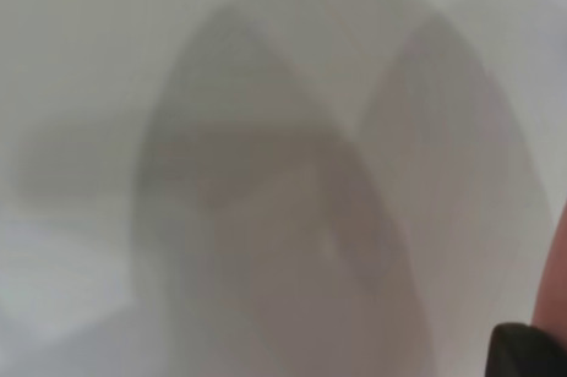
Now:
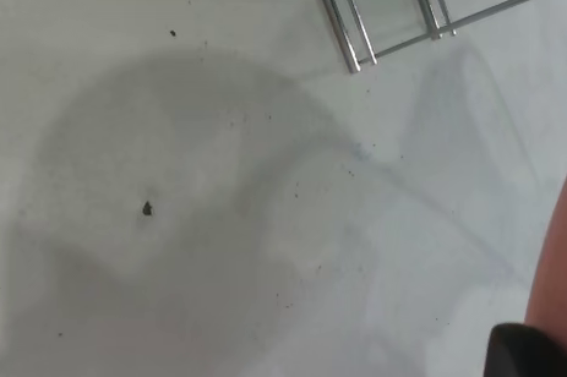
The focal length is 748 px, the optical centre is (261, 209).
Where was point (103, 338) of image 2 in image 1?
hidden
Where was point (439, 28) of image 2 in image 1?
out of view
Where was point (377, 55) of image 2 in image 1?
out of view
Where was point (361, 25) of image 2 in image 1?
out of view
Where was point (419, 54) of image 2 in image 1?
out of view
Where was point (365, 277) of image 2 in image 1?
out of view
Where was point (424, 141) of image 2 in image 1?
out of view
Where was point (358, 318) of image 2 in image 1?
out of view
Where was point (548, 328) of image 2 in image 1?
on the gripper
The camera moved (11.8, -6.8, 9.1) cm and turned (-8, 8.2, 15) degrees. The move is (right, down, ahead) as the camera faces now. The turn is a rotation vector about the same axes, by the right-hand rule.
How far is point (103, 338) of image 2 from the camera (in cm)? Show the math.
In image 1: hidden, so can't triangulate
Estimated depth ≈ 22.0 cm
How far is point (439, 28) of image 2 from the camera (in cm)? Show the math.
In image 1: out of view, so can't triangulate
Estimated depth ≈ 39.5 cm
